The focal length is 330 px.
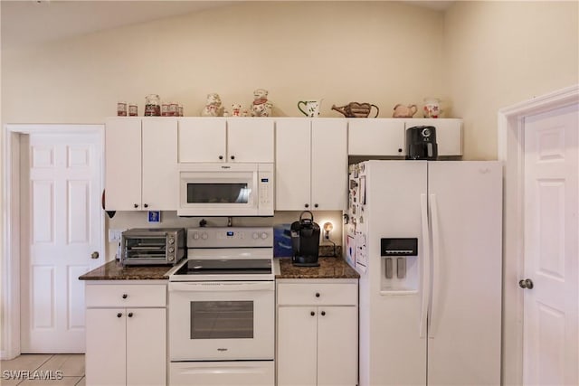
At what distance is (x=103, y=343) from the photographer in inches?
91.9

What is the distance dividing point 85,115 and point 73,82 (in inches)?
12.3

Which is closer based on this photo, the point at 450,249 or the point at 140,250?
the point at 450,249

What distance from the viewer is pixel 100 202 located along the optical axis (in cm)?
303

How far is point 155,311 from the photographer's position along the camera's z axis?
2.34 m

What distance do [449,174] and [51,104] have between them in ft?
11.0

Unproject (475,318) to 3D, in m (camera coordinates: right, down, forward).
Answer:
(1.23, 0.83, 2.17)

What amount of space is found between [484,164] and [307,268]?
1453 mm

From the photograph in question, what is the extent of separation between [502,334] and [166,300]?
2.33m

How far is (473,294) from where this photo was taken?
7.11ft

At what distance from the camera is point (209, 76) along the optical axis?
2998mm

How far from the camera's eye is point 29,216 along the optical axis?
3062 millimetres

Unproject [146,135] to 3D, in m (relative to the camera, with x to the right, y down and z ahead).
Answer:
(-1.15, -0.46, 2.64)

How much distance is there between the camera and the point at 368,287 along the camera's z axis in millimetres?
2174

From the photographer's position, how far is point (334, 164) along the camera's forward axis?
8.83 feet

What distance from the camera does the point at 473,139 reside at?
2578 mm

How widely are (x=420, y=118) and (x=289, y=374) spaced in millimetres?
2249

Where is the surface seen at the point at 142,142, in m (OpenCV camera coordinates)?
(-1.18, -0.41, 2.64)

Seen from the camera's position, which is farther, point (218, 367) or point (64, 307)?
point (64, 307)

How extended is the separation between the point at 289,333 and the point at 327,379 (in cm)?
43

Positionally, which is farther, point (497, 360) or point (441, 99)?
point (441, 99)
